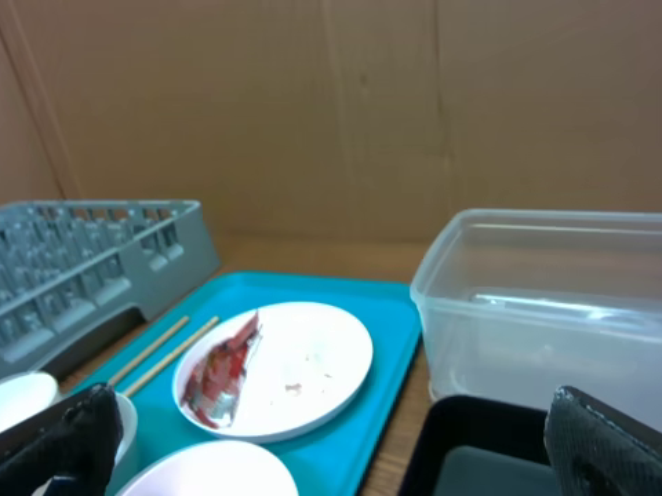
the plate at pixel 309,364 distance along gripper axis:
27.1 centimetres
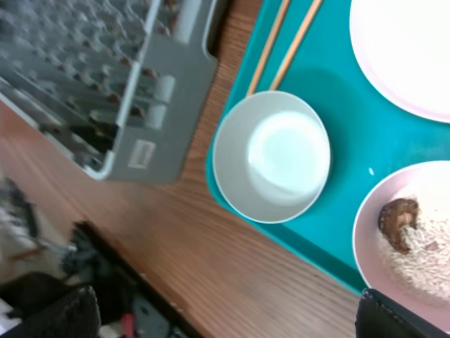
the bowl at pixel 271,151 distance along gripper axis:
26.3 centimetres
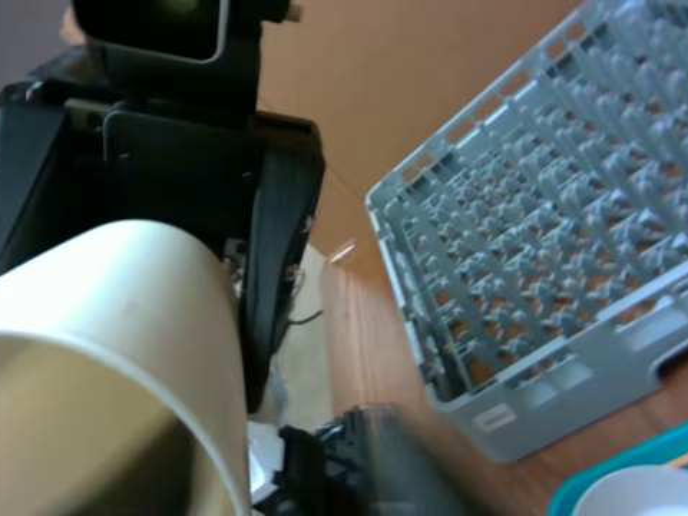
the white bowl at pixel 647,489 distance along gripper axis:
16.9 centimetres
